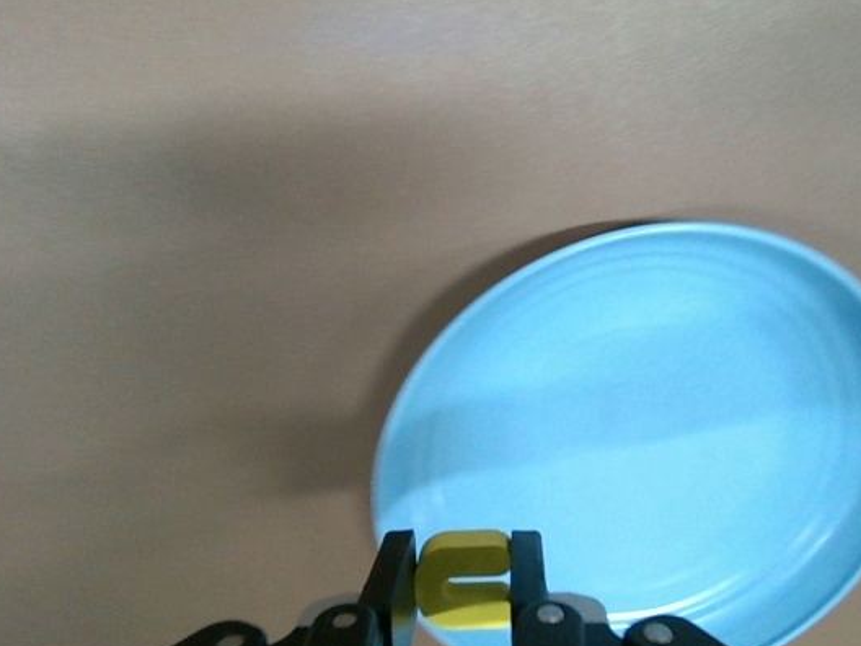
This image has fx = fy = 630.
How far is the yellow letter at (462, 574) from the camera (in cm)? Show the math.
Physical size ≈ 2.2 cm
Edge pixels: (462, 530), (462, 628)
Size in the image = 628 − 530 = 98 px
Distance from the camera = focal length × physical size / size in the image = 630 × 2.2 / 98 = 14.1 cm
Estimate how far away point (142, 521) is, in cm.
23.5
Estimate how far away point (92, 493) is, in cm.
22.9
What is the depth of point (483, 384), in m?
0.223
